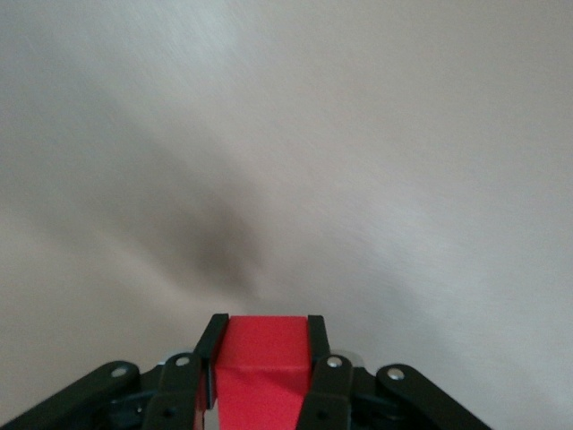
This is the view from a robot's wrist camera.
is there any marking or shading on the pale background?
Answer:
yes, there's a blurry dark smudge or shadow on it, just above the gripper.
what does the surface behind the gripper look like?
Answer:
it's a plain, pale grey surface with a soft sheen.
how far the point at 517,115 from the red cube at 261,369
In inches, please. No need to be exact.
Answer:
About 7 in.
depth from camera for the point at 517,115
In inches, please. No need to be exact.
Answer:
Estimated at 8 in.
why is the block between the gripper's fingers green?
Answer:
it's actually red, not green.
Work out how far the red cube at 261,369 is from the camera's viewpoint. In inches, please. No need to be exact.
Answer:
Depth: 5 in.
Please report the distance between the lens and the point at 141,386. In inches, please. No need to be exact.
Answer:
4 in from the camera.
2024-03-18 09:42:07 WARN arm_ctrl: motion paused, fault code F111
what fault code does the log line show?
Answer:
the log line shows fault code F111.
